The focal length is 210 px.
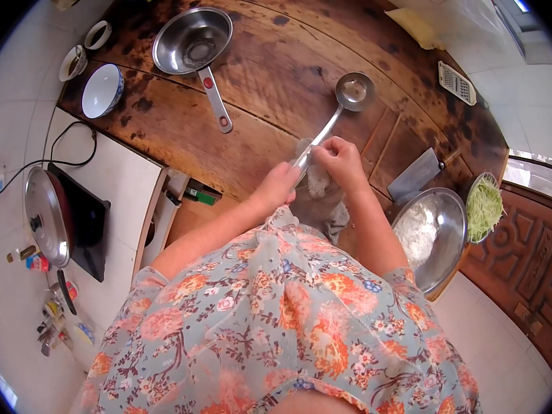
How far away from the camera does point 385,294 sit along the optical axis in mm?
159

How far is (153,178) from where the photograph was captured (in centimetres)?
44.4

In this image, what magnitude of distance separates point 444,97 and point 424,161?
0.22m

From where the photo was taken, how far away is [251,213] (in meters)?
0.31

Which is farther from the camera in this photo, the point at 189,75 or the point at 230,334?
the point at 189,75

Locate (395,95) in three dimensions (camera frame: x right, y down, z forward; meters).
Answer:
(0.294, -0.285, 0.416)

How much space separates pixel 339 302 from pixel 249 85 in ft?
1.47

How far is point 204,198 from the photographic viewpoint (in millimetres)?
1031

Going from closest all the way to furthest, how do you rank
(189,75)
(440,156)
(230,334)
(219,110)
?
(230,334)
(219,110)
(189,75)
(440,156)

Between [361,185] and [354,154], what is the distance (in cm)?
5.5

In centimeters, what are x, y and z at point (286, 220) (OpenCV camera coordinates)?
(1.2, 1.5, 23.8)

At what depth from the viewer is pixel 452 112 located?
0.42 m

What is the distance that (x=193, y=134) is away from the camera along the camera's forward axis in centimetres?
43.9

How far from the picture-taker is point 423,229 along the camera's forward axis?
1.487ft

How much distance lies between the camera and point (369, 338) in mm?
121

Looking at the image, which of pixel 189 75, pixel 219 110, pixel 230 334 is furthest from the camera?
pixel 189 75

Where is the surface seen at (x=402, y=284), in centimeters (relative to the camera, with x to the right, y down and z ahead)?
(19.0, 11.4, 26.1)

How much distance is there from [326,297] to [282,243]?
0.201ft

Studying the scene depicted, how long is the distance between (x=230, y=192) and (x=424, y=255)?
55.0 cm

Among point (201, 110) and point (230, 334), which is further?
point (201, 110)

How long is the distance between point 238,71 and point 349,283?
0.47 meters

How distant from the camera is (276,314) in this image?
127 millimetres

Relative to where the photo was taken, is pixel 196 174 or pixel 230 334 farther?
pixel 196 174
